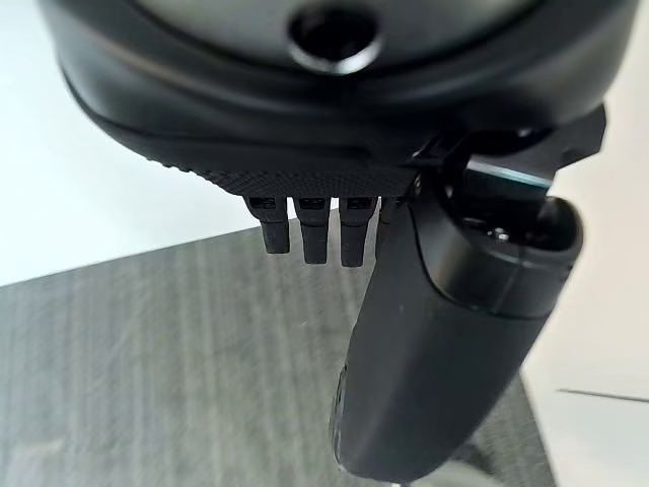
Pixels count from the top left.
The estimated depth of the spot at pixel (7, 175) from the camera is 43.1 cm.
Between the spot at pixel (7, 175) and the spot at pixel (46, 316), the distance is 44.0 cm.
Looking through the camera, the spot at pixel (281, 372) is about 59.3 cm away.
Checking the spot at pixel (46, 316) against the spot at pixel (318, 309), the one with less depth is the spot at pixel (318, 309).
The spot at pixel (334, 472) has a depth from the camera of 53.7 cm.
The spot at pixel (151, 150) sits 6.0 cm from the camera.
